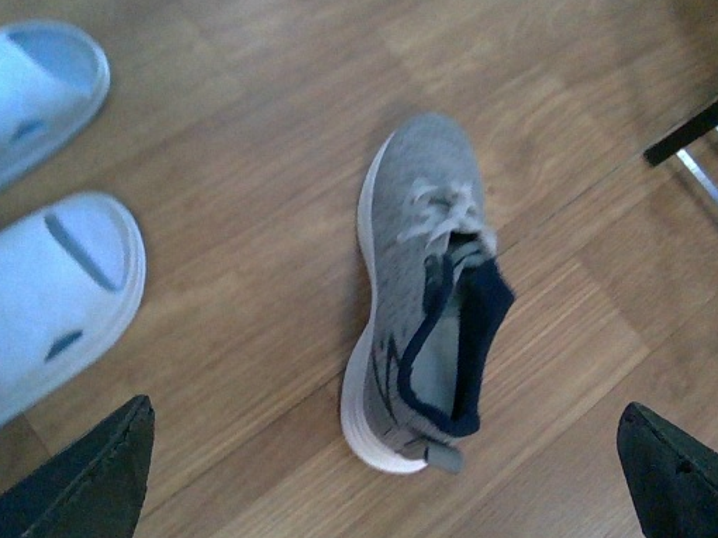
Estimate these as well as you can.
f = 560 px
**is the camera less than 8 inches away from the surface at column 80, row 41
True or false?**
False.

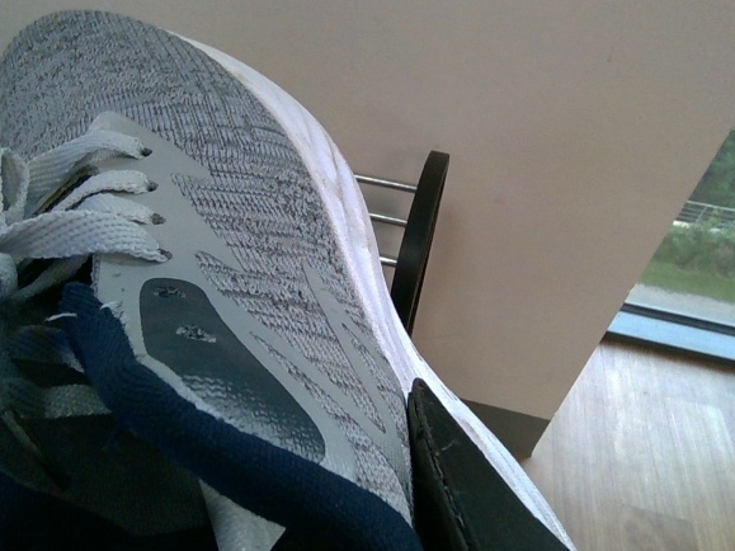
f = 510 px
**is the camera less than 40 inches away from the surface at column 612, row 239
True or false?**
True.

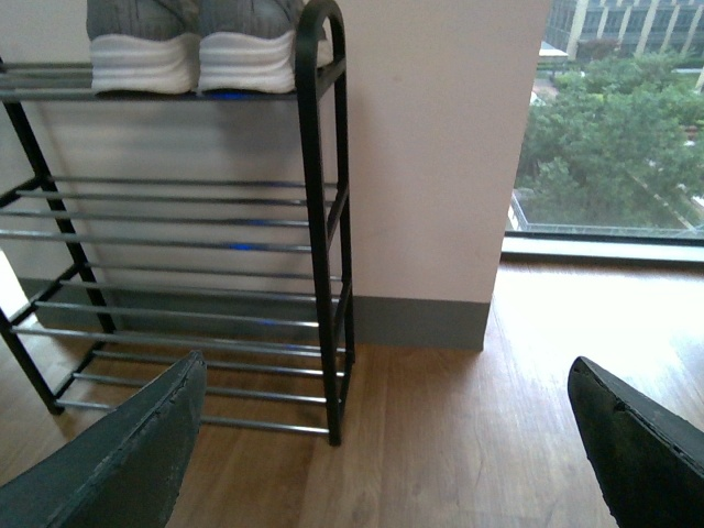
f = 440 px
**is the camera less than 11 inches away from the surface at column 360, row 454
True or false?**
False.

